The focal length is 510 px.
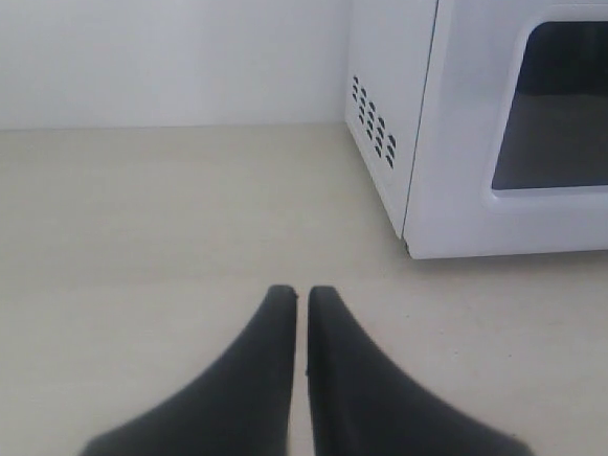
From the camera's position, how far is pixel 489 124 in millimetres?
347

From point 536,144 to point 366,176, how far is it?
22.0cm

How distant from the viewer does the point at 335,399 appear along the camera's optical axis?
7.1 cm

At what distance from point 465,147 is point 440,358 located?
14.5 centimetres

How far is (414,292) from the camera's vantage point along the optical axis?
407 mm

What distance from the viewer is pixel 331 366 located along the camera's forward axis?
0.268ft

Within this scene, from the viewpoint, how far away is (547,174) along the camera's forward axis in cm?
38.3

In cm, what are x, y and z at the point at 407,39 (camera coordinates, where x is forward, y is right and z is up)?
(38.8, 7.9, 14.4)

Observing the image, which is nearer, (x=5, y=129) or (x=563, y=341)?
(x=563, y=341)

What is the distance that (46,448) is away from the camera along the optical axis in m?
0.299

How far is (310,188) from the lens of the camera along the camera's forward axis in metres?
0.538

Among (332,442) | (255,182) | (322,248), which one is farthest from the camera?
(255,182)

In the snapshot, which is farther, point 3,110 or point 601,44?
point 3,110

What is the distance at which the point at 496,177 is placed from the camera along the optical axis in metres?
0.378

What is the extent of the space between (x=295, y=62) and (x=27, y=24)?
0.302 m

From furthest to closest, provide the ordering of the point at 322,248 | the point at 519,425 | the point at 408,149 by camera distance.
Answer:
the point at 322,248 → the point at 408,149 → the point at 519,425

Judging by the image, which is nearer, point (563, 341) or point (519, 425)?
point (519, 425)

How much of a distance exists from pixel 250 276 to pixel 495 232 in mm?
198

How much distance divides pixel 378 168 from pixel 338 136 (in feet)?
0.547

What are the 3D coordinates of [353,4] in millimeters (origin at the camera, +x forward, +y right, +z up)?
(579, 56, 255)

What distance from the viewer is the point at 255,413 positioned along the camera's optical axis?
0.066 metres

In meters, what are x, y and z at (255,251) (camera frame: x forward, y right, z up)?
(0.449, -0.042, -0.020)

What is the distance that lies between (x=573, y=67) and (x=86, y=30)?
503mm
